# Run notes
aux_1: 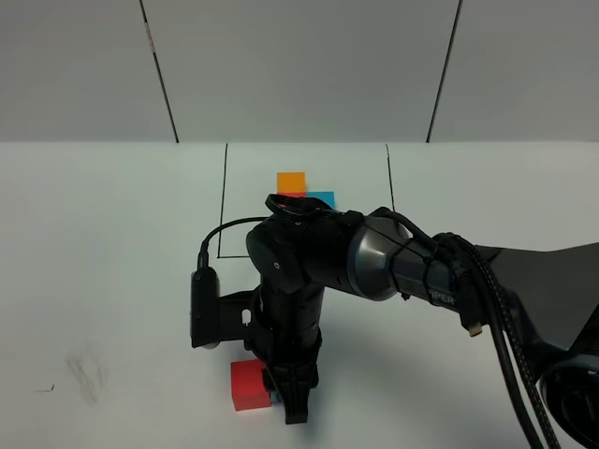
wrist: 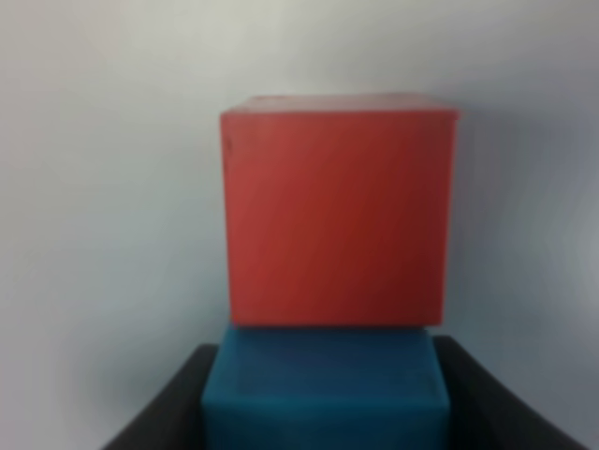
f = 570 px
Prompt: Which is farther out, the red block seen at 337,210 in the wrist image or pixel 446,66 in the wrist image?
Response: pixel 446,66 in the wrist image

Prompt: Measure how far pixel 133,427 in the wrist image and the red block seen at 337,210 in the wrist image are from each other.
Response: 55mm

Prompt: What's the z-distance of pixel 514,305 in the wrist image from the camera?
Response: 155mm

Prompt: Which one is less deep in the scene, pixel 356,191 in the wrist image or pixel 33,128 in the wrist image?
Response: pixel 356,191 in the wrist image

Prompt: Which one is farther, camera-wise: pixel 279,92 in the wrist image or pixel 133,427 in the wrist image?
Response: pixel 279,92 in the wrist image

